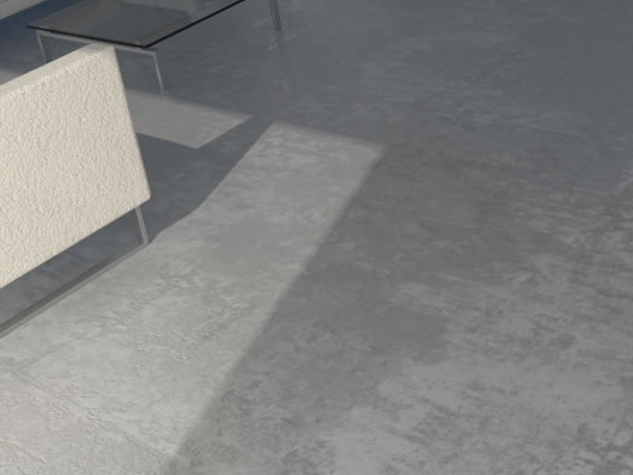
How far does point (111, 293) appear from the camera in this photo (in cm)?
271

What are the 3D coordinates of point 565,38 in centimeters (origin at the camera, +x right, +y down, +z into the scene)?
(86, -69, 373)

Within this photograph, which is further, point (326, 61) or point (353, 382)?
point (326, 61)

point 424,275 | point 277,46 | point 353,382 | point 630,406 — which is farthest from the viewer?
point 277,46

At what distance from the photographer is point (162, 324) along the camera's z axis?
2552mm

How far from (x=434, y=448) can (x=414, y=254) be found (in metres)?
0.70

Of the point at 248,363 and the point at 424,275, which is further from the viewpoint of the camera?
the point at 424,275

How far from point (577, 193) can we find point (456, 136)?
502 millimetres

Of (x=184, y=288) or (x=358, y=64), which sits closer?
(x=184, y=288)

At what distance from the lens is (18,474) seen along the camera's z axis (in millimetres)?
2155

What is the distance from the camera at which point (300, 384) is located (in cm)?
228

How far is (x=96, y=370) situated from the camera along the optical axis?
2.43m

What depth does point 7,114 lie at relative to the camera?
2.40 meters

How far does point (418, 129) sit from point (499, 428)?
4.55 feet

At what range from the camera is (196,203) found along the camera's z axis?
3073 millimetres

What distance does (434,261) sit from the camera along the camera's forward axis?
2.62 m

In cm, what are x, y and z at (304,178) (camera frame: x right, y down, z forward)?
(-4, -17, 311)

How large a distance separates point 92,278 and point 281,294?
54 centimetres

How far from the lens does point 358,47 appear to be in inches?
157

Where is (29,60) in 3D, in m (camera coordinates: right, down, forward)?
(-1.24, -0.76, 4.48)

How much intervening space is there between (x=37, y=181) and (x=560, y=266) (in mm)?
1252

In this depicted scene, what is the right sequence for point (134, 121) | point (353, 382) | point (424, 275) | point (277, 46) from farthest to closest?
point (277, 46), point (134, 121), point (424, 275), point (353, 382)

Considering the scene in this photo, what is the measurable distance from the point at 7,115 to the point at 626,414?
1.47m
